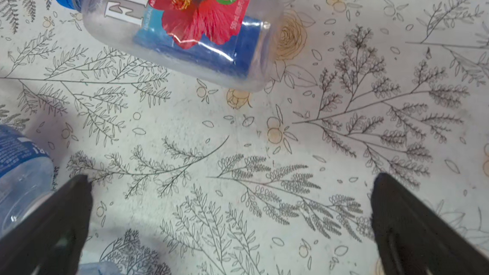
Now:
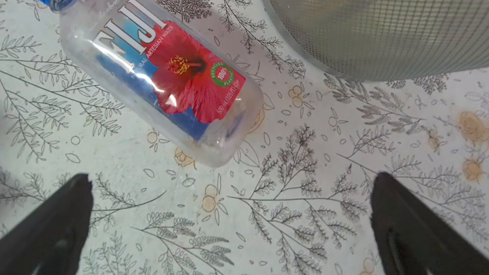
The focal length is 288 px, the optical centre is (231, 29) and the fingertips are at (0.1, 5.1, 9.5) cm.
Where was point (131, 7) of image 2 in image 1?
out of view
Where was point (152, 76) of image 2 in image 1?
[161, 21]
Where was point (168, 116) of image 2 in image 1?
[189, 51]
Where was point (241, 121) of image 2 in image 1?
[269, 37]
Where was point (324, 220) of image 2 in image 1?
[414, 117]
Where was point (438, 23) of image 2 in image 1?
out of view
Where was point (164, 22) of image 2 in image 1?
out of view
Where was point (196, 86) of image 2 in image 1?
[204, 13]
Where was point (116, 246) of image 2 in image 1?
[198, 197]
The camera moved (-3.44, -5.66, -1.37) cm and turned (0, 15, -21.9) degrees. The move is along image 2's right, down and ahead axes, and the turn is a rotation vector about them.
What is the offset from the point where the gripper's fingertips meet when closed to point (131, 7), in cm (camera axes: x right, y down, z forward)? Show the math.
In image 1: out of view, so can't triangulate
Depth by eye ~ 18.9 cm
Right of the camera = (x - centre x) * depth / focal length = (131 - 231) * 18.9 / 288 = -6.6 cm
Down from the camera = (y - centre y) * depth / focal length = (7 - 29) * 18.9 / 288 = -1.4 cm
From the fingertips = (right, down, depth) - fingertips = (-6.6, -1.4, 18.9) - (0.1, 5.1, 9.5) = (-6.7, -6.5, 9.4) cm
Between the fingers? no
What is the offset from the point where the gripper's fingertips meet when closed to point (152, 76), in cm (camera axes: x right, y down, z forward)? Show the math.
In image 1: (161, 21)
Lens distortion: small
Without the rotation = (161, 21) rotated by (0, -15, 21.9) degrees = (85, -23)
Shift in y = -23 - 76 = -99 px
Pixels from centre = -23 - 29 = -52 px
Depth = (focal length * move down - pixels from centre * move ahead) / shift = (288 * (-5.66) - (-52) * (-1.37)) / (-99) = (-1630.08 - 71.24) / (-99) = -1701.32 / (-99) = 17.2 cm
Right of the camera ~ -4.7 cm
Down from the camera ~ 2.6 cm
From the fingertips = (right, down, depth) - fingertips = (-4.7, 2.6, 17.2) - (0.1, 5.1, 9.5) = (-4.8, -2.5, 7.7) cm
Between the fingers? no
